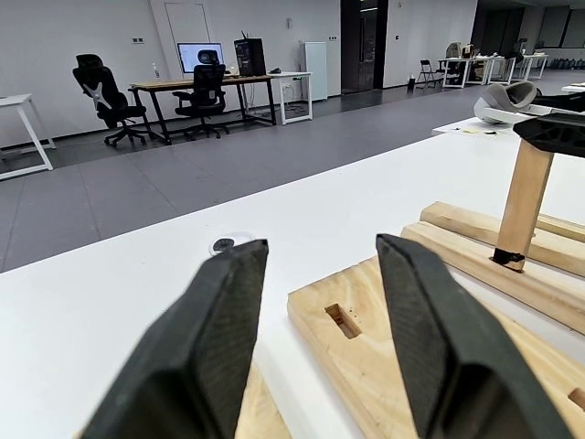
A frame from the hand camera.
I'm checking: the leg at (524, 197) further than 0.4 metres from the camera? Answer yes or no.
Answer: no
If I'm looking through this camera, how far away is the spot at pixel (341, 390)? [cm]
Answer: 17.9 centimetres
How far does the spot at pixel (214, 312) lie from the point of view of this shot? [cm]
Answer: 6.0 centimetres
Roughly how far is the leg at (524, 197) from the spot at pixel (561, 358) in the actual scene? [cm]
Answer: 13.1 centimetres
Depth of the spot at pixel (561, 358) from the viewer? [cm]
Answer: 17.6 centimetres
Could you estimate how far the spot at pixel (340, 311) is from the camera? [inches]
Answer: 9.0 inches
